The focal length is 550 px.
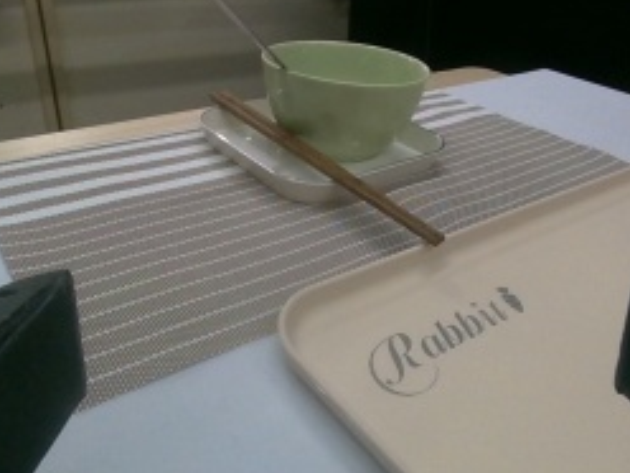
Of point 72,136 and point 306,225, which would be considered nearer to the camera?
point 306,225

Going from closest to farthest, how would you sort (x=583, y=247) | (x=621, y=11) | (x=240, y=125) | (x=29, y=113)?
(x=583, y=247) → (x=240, y=125) → (x=621, y=11) → (x=29, y=113)

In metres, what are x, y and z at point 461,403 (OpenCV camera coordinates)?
(0.058, 0.067, 0.220)

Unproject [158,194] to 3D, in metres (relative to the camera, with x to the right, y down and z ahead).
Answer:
(-0.101, -0.027, 0.353)

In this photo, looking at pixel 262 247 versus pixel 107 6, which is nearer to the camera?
pixel 262 247

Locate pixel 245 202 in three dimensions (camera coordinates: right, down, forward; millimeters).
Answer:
(-45, -22, 354)

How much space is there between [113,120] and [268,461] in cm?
156.2

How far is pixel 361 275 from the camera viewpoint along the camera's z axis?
10.86 inches

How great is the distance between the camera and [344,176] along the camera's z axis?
34.3 cm

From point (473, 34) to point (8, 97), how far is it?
1.22 meters

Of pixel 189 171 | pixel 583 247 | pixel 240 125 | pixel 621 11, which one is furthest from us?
pixel 621 11

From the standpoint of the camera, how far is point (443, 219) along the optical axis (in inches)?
13.98

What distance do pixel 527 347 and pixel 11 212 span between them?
0.29 meters

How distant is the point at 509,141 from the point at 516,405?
0.32 m

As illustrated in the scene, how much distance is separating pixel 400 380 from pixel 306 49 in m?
0.30

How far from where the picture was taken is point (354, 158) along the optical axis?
40.3cm

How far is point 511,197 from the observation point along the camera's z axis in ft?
1.29

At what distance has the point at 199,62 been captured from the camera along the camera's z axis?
1.68m

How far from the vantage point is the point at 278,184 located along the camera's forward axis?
1.181 ft

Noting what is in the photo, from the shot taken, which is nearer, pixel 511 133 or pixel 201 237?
pixel 201 237

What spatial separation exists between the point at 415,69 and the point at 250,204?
17.1cm

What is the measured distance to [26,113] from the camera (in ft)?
4.63

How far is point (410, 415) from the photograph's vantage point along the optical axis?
0.21 meters
